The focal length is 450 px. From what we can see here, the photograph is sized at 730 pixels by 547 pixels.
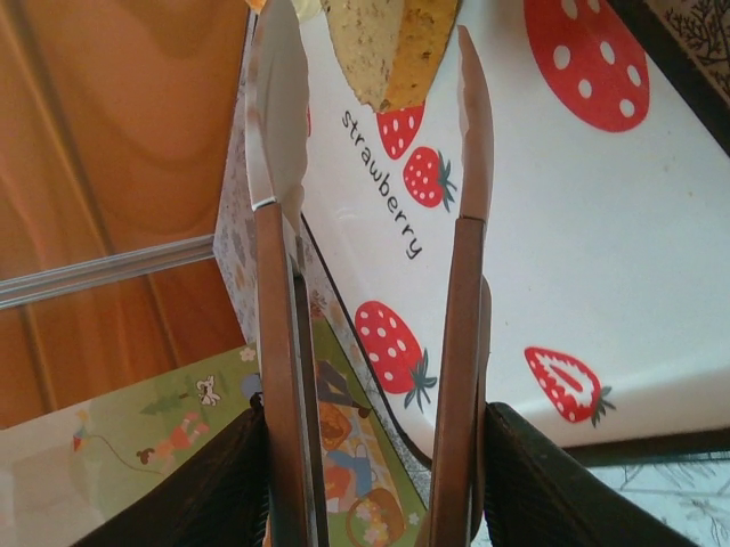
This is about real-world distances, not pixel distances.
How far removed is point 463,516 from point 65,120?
1.917ft

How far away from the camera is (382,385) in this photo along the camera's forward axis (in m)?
0.328

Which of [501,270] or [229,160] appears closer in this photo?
[501,270]

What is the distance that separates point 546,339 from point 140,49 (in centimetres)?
47.0

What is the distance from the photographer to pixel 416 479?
0.353 metres

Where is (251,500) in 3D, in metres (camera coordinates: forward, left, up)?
(0.079, 0.021, -0.040)

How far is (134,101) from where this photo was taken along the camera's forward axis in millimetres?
501

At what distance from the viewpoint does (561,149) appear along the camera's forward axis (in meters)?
0.162

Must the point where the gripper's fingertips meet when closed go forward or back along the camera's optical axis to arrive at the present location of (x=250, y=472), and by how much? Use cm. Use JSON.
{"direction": "back", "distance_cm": 2.0}

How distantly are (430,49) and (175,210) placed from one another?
0.670 metres

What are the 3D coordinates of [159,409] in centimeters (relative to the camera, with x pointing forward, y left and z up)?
(34.5, 16.3, -10.3)

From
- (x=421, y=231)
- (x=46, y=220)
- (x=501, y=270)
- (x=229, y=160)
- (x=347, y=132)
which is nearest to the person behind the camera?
(x=501, y=270)

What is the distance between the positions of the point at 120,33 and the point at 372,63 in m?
0.344

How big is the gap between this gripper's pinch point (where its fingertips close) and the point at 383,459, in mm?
295

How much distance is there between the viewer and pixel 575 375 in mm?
184

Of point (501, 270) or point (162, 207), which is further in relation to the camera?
point (162, 207)

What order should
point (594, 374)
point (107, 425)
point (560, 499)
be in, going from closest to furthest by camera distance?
point (560, 499) < point (594, 374) < point (107, 425)

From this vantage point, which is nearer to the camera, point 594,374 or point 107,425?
point 594,374

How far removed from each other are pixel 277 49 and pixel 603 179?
0.114 m

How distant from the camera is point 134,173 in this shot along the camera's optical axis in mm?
622

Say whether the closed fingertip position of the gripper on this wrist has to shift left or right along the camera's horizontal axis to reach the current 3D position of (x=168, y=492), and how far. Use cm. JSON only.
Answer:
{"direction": "left", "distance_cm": 2.9}

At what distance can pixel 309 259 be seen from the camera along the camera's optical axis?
1.402 feet

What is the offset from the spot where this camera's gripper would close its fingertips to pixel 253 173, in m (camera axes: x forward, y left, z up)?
(0.007, 0.028, 0.056)

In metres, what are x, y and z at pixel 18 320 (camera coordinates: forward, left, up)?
(0.767, 0.608, -0.075)

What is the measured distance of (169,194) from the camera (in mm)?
706

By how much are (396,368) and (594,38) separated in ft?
0.755

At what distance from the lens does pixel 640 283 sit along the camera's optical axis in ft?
0.492
